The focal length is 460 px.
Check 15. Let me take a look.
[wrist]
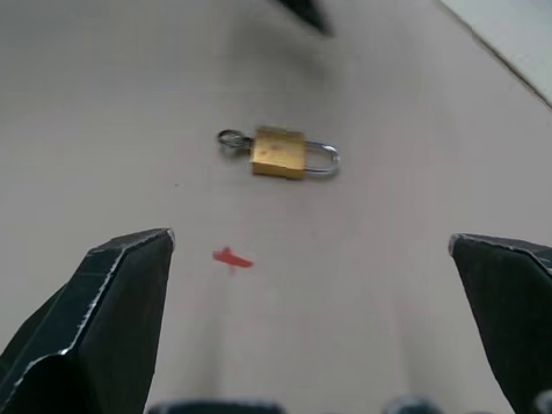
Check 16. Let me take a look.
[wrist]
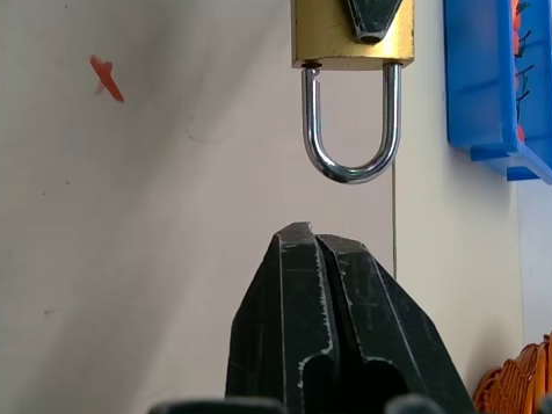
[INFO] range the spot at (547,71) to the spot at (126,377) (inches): 22.7
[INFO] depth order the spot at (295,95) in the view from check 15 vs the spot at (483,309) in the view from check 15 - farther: spot at (295,95) in the view from check 15
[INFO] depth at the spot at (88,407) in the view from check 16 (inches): 5.3
